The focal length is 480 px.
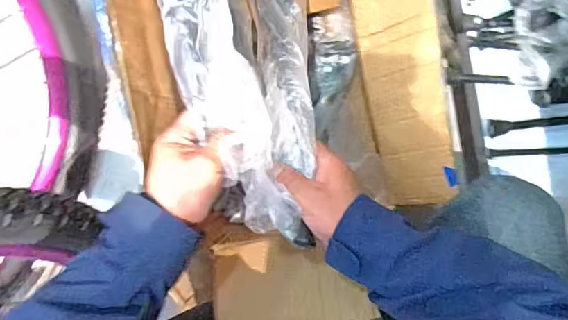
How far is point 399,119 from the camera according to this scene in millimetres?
560

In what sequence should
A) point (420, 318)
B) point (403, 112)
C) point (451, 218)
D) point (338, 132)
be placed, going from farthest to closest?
point (338, 132), point (403, 112), point (451, 218), point (420, 318)

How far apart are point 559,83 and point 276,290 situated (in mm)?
427

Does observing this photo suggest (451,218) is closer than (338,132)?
Yes

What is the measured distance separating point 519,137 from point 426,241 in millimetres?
268

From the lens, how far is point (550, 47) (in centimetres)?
51.6

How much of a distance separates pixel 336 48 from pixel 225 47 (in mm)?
300

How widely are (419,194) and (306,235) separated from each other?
170mm

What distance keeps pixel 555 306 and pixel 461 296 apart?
0.078m

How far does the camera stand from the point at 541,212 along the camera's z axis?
0.453m

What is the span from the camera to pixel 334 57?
74.7 centimetres

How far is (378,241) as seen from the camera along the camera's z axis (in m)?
0.432

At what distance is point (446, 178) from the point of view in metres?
0.509

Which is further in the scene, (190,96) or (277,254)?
(277,254)

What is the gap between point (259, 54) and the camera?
0.588m

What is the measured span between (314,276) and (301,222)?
147 mm

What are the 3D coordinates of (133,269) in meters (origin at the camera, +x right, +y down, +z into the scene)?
(-0.124, 0.094, 0.437)

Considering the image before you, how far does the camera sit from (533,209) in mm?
452

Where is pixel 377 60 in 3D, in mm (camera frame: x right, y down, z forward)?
(117, -123, 576)

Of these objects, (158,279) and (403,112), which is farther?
(403,112)

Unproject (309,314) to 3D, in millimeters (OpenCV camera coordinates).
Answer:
(33, 184, 570)

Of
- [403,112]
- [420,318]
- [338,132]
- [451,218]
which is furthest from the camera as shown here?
[338,132]

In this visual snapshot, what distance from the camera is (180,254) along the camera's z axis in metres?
0.452
